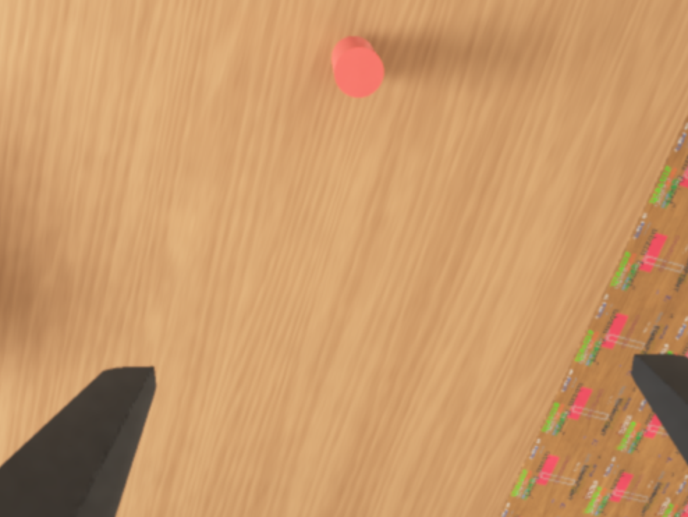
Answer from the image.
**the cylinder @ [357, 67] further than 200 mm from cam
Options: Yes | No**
Yes

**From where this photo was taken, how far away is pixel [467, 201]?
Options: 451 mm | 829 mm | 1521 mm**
451 mm

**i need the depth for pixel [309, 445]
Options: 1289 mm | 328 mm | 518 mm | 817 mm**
518 mm

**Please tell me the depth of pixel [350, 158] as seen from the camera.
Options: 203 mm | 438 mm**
438 mm

